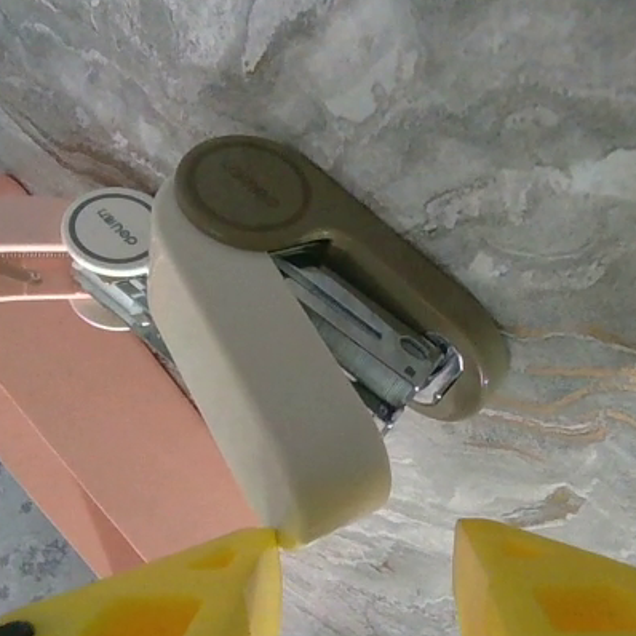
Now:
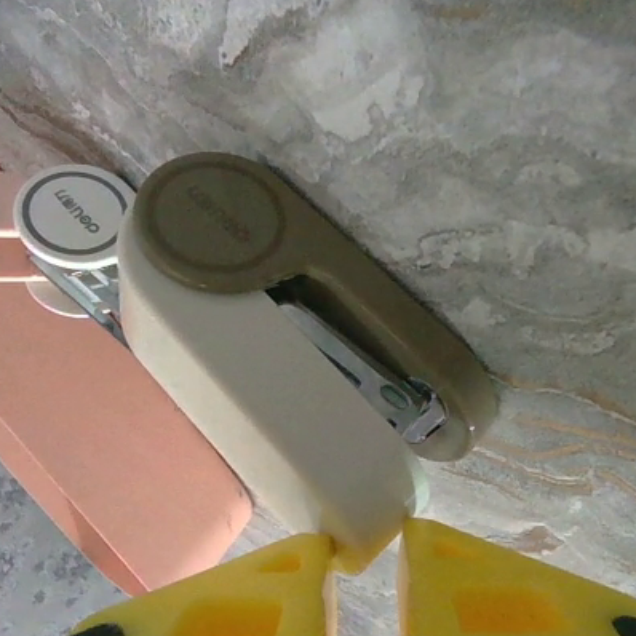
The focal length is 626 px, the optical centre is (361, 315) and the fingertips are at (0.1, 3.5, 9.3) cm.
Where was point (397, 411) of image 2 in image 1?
[416, 362]
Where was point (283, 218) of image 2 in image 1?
[308, 188]
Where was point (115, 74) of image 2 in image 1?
[151, 99]
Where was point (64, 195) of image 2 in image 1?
[106, 213]
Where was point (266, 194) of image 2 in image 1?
[291, 168]
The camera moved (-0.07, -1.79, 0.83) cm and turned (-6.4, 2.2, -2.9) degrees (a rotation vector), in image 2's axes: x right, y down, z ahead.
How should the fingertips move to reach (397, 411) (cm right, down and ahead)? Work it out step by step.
In image 1: (416, 362)
Lens distortion: small
With the camera's turn undone = (416, 362) rotated by (6.4, -2.2, 2.9) degrees = (391, 294)
Disparity in y = 294 - 411 = -117 px
Pixels from centre = 294 - 315 = -21 px
Depth = (focal length * move down - pixels from centre * move ahead) / disparity = (626 * (-1.79) - (-21) * 0.83) / (-117) = (-1120.54 - (-17.43)) / (-117) = -1103.11 / (-117) = 9.4 cm
Right of the camera = (x - centre x) * depth / focal length = (397 - 361) * 9.4 / 626 = 0.5 cm
Down from the camera = (y - centre y) * depth / focal length = (411 - 315) * 9.4 / 626 = 1.4 cm
From the fingertips = (right, down, depth) - fingertips = (0.5, 1.4, 9.4) - (0.1, 3.5, 9.3) = (0.4, -2.1, 0.1) cm
Between the fingers? no
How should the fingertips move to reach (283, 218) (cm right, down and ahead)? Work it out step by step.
In image 1: (308, 188)
Lens distortion: small
With the camera's turn undone = (308, 188) rotated by (6.4, -2.2, 2.9) degrees = (290, 109)
Disparity in y = 109 - 218 = -109 px
Pixels from centre = 109 - 315 = -206 px
Depth = (focal length * move down - pixels from centre * move ahead) / disparity = (626 * (-1.79) - (-206) * 0.83) / (-109) = (-1120.54 - (-170.98)) / (-109) = -949.56 / (-109) = 8.7 cm
Right of the camera = (x - centre x) * depth / focal length = (283 - 361) * 8.7 / 626 = -1.1 cm
Down from the camera = (y - centre y) * depth / focal length = (218 - 315) * 8.7 / 626 = -1.3 cm
From the fingertips = (right, down, depth) - fingertips = (-1.1, -1.3, 8.7) - (0.1, 3.5, 9.3) = (-1.2, -4.8, -0.6) cm
Between the fingers? no
